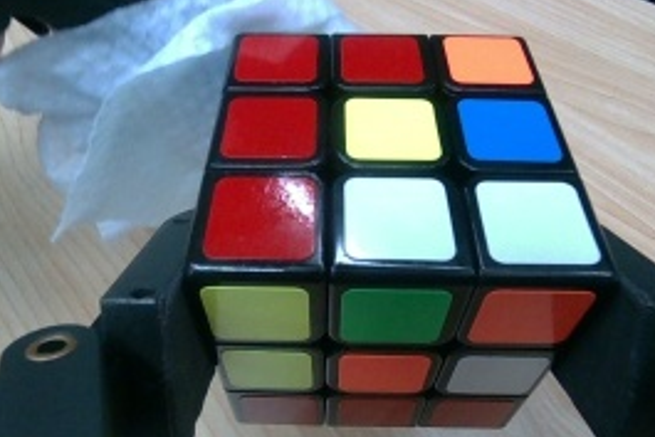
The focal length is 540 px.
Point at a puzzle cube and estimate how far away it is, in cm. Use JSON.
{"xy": [399, 272], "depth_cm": 6.1}
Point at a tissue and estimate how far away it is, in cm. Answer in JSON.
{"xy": [117, 80], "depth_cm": 10.9}
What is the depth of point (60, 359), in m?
0.059
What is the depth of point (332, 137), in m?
0.075
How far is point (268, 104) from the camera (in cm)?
8.0
